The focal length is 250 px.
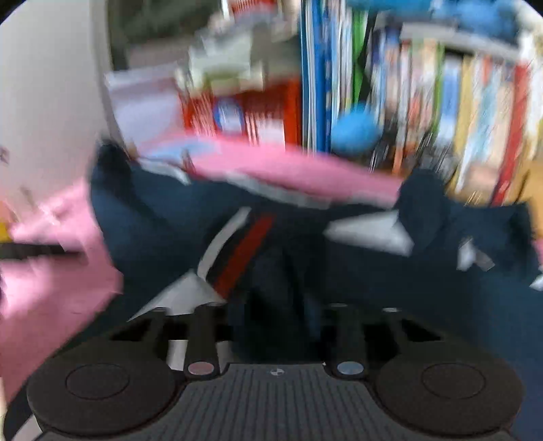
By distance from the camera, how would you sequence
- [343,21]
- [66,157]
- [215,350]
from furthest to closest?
[66,157]
[343,21]
[215,350]

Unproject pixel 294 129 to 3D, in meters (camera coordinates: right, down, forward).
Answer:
(0.027, -0.172, 0.394)

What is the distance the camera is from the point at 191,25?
1.582 ft

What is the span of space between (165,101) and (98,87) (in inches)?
7.14

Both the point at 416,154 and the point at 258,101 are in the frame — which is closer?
the point at 416,154

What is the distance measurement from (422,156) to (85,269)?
463mm

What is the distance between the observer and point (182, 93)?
496 millimetres

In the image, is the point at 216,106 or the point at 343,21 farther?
the point at 216,106

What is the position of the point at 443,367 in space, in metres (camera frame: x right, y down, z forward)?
(0.043, 0.034, 0.049)

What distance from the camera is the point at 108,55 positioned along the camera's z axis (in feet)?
1.196

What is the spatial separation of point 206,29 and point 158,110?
0.924 ft

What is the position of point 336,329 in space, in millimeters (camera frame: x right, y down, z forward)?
(19, 30, 75)

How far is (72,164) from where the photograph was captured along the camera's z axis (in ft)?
1.352

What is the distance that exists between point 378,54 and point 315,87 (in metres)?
0.113

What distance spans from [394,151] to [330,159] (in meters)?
0.107

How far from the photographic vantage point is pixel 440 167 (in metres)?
0.310

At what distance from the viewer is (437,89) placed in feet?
0.859

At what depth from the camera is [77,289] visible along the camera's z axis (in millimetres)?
194

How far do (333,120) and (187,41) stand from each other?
0.480 metres

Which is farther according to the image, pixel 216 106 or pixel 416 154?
pixel 216 106

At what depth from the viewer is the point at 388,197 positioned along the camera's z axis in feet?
1.016

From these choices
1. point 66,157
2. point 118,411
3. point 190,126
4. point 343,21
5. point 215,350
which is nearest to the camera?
point 118,411

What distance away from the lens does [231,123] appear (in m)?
0.478
